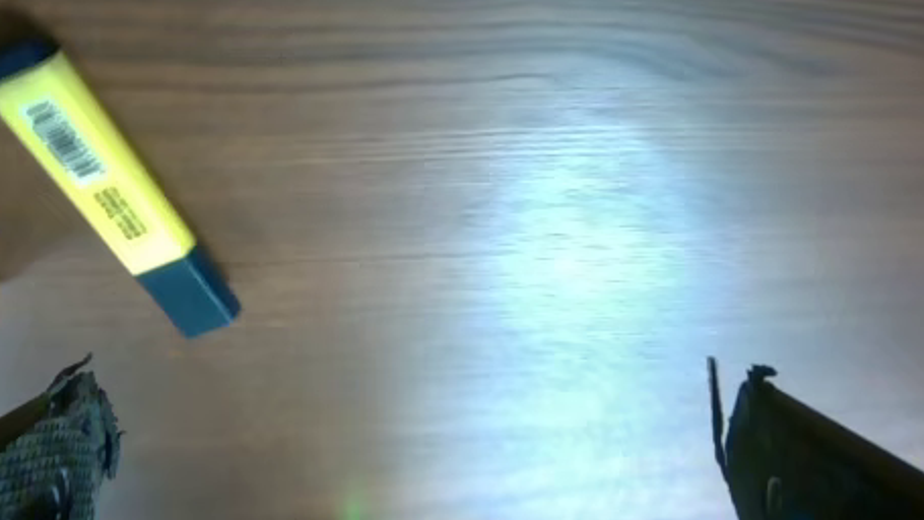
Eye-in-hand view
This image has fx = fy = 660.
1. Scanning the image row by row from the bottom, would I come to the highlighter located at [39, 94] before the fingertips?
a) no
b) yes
a
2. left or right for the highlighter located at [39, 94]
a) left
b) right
a
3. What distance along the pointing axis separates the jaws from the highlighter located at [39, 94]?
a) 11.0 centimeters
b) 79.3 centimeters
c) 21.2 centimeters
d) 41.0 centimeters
a
